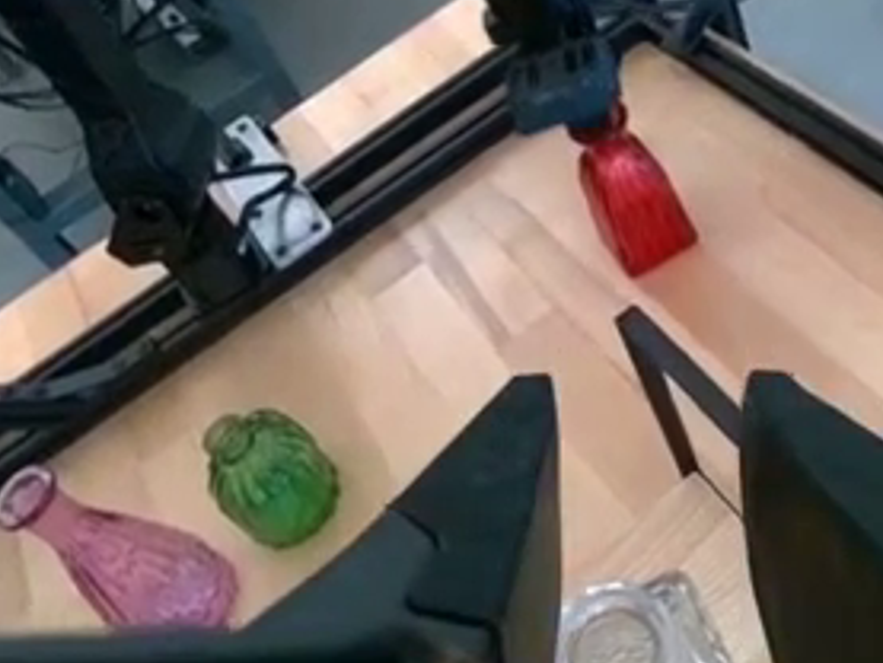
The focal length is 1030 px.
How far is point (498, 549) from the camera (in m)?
0.069
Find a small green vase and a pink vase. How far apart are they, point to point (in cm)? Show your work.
Small green vase: pixel (275, 489), depth ≈ 58.9 cm
Pink vase: pixel (148, 575), depth ≈ 55.9 cm
Difference in the image plane ≈ 7.4 cm
Depth difference = 58.9 - 55.9 = 3.0 cm
Straight-line distance = √(difference in the image plane² + depth difference²) = √(7.4² + 3.0²) = 8.0 cm
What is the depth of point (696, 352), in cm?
60.6
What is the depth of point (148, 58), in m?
2.227
